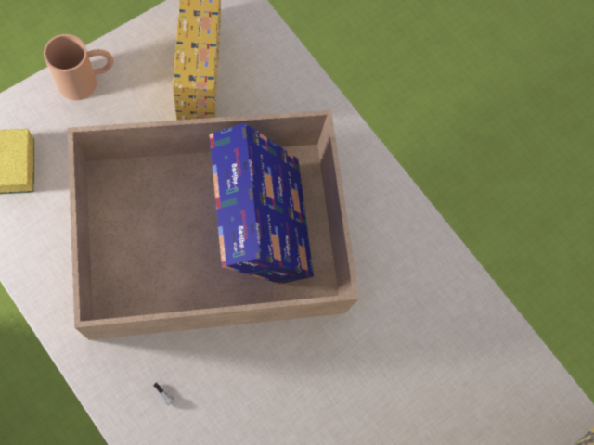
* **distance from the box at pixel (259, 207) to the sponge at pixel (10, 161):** 419 mm
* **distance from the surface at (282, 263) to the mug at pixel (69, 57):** 514 mm
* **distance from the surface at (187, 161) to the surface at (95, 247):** 205 mm
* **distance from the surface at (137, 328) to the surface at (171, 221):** 195 mm
